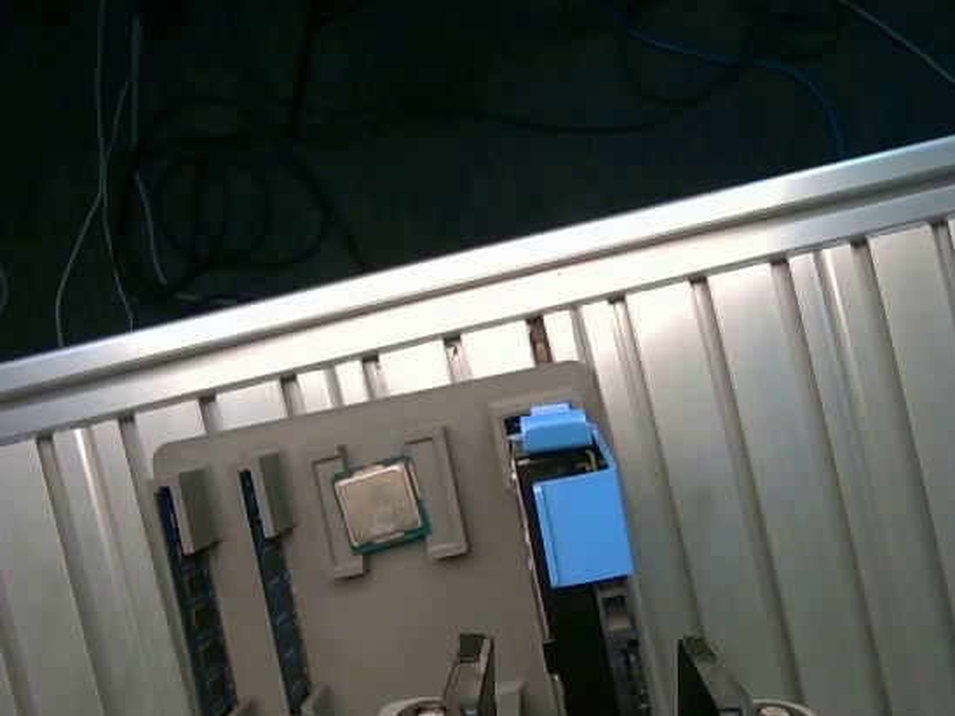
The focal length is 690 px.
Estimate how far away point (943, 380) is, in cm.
32.9
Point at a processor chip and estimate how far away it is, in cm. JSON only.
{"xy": [379, 500], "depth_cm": 30.6}
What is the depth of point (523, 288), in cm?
32.7
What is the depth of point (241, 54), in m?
1.15
